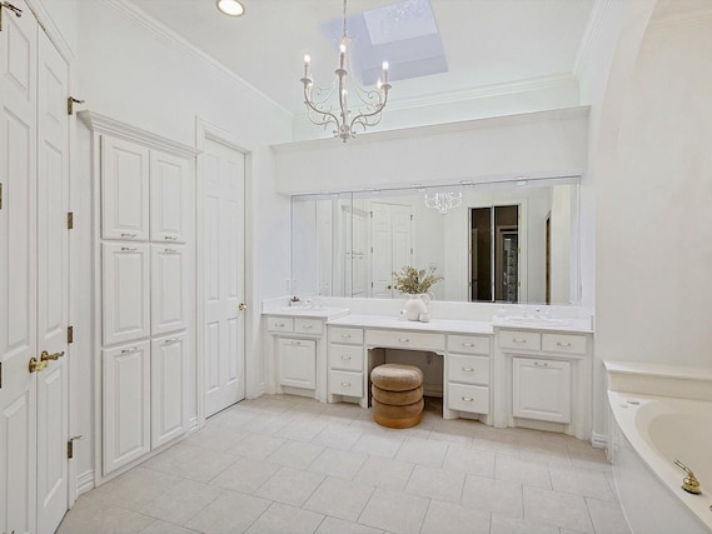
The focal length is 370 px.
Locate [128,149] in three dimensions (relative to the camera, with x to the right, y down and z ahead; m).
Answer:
(-1.47, -0.76, 2.45)

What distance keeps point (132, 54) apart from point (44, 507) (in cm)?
271

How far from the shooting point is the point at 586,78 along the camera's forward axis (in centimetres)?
299

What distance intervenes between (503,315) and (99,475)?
3.26 meters

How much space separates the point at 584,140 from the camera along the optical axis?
116 inches

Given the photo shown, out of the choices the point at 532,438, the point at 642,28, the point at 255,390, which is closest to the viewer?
the point at 642,28

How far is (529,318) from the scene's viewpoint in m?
3.27

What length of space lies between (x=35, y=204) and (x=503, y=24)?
3.11 metres

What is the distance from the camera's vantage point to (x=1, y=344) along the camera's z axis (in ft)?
4.66

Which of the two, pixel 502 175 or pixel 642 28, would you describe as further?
pixel 502 175

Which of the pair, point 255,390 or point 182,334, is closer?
point 182,334

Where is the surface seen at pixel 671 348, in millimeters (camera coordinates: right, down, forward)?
(2241, 577, 2514)

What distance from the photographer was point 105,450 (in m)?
2.32

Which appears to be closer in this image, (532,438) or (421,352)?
(532,438)

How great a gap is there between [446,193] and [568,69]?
1.52 metres

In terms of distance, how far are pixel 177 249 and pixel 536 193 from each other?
3169mm

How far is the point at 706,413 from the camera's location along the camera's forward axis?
6.77 feet

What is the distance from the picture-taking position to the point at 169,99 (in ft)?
9.46

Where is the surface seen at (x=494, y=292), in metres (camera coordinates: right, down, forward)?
(1.40, 0.25, 3.65)

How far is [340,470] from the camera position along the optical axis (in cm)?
243

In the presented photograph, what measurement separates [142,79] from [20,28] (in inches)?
45.9

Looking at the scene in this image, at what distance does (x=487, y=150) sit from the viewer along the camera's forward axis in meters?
3.27

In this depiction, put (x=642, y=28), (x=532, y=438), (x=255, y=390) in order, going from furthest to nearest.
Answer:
(x=255, y=390), (x=532, y=438), (x=642, y=28)
